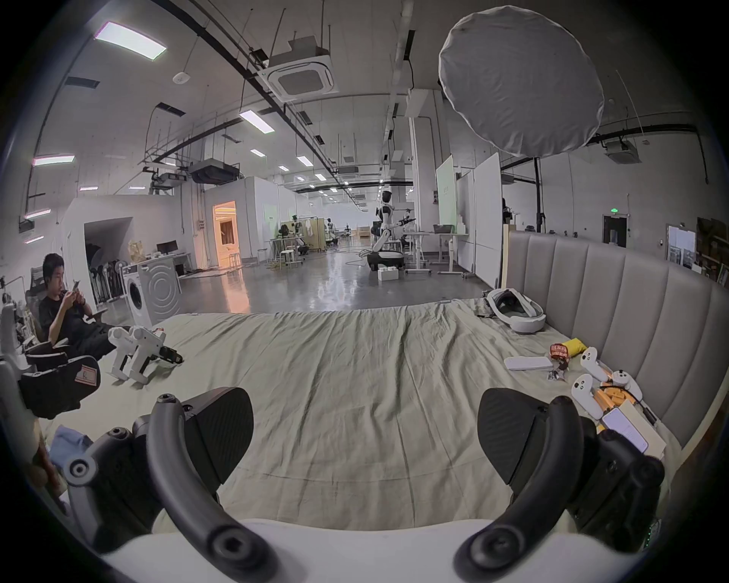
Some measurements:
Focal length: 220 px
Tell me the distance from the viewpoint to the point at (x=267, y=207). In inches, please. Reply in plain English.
Looking through the camera, the point at (x=267, y=207) is about 253.2 inches away.

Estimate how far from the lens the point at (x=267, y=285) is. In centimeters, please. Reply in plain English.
The distance between the lens and the point at (x=267, y=285) is 381.8 centimeters.

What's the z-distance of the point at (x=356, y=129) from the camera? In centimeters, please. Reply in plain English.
The camera is separated from the point at (x=356, y=129) by 565.6 centimeters.

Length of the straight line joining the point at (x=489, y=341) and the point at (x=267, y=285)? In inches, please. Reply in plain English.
The actual distance between the point at (x=489, y=341) and the point at (x=267, y=285) is close to 153.8 inches.

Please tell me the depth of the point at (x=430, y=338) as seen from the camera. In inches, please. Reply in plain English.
From the lens, the point at (x=430, y=338) is about 27.2 inches away.

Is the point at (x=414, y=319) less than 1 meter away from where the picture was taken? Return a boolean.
True

